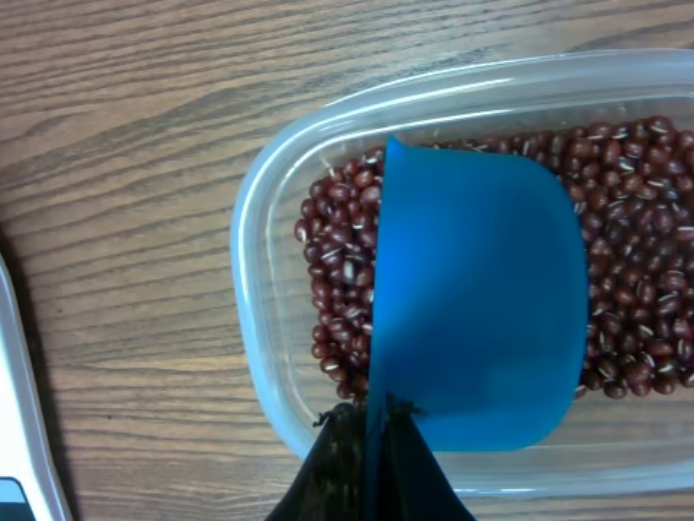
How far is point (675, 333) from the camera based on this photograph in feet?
0.460

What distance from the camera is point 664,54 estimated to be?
10.5cm

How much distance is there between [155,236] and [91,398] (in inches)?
3.73

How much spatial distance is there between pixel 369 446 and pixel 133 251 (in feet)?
0.614

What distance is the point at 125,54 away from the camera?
0.696ft

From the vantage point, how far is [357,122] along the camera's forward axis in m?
0.124

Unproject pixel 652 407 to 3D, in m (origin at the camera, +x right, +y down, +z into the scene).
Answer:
(0.129, 0.062, 0.188)

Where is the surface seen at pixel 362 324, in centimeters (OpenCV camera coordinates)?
(0.5, 2.2, 15.9)

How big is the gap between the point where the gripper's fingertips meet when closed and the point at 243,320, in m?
0.060

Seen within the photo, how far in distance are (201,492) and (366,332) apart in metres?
0.150

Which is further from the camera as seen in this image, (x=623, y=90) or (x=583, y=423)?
(x=583, y=423)

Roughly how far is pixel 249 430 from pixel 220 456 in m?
0.022

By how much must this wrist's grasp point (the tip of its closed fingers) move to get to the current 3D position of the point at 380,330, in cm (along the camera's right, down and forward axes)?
(0.0, -2.0, 0.4)

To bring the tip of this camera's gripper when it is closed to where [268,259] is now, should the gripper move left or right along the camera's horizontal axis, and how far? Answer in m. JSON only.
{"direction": "left", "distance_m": 0.030}

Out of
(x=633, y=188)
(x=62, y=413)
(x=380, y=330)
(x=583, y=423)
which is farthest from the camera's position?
(x=62, y=413)

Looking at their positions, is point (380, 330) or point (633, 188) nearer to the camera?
point (380, 330)

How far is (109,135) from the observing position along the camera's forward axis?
22.0 centimetres

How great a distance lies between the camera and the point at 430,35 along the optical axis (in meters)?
0.183

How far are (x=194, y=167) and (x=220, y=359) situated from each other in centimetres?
9.0

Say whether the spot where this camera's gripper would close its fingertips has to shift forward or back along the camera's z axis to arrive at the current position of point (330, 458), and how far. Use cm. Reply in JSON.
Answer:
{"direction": "back", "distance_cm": 2.5}

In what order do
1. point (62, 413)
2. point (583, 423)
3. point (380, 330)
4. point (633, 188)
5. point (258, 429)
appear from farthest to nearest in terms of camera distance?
point (62, 413)
point (258, 429)
point (583, 423)
point (633, 188)
point (380, 330)

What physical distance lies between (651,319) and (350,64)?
14.7 cm

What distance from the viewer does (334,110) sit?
0.124 meters

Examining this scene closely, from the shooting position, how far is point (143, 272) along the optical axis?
0.751ft

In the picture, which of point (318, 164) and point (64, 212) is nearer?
point (318, 164)

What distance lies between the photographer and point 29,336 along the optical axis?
0.819 ft

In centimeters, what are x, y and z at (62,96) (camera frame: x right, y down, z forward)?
(-12.9, -7.5, 22.2)
